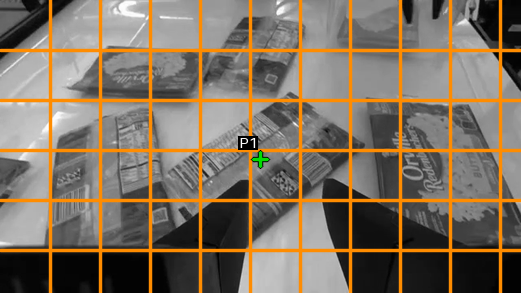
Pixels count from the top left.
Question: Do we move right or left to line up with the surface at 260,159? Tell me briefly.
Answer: Easy: left.

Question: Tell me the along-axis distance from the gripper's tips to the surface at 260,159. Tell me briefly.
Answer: It's 13.1 centimetres.

